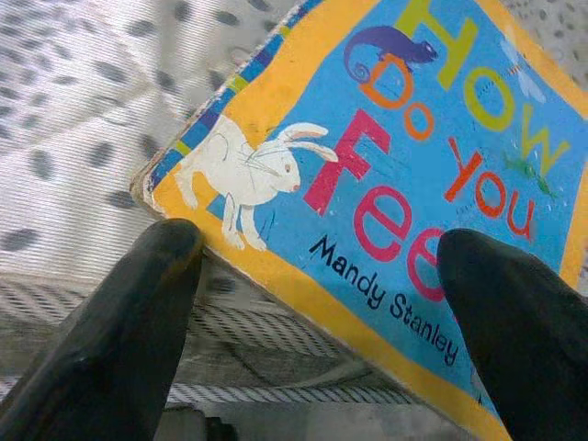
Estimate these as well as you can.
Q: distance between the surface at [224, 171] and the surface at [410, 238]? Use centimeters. 6.4
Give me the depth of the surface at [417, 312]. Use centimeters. 11.8
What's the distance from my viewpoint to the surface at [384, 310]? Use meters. 0.114
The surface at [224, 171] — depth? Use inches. 4.1
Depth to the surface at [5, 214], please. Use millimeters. 92
